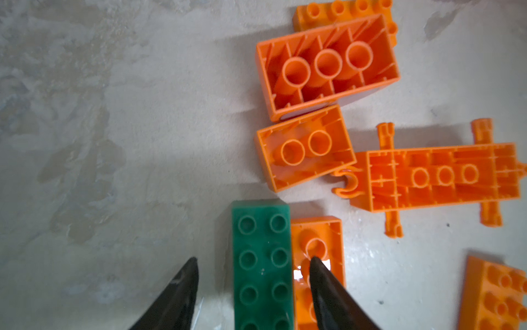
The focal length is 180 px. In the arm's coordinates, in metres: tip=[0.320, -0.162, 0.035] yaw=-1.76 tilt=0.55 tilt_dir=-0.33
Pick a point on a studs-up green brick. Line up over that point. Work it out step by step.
Studs-up green brick: at (262, 260)
Spot straight below the gripper: (251, 265)
Gap right in the image: about 0.006 m
Gap up in the image: about 0.003 m
Image right, in the arm's axes = (cos(yaw), sin(yaw)) = (cos(-1.76), sin(-1.76)) = (-0.188, -0.982)
Image up, in the arm's axes = (-sin(yaw), cos(yaw)) = (0.982, -0.188)
Move = gap right * image right + gap up * image up = 0.006 * (-0.188, -0.982) + 0.003 * (0.982, -0.188) = (0.002, -0.006) m
Target = tip + move = (0.320, -0.162) + (0.002, -0.006) = (0.322, -0.168) m
Length of the move = sqrt(0.002^2 + (-0.006)^2) = 0.006 m
Lined up already (within 0.02 m)? 0.006 < 0.02, so yes
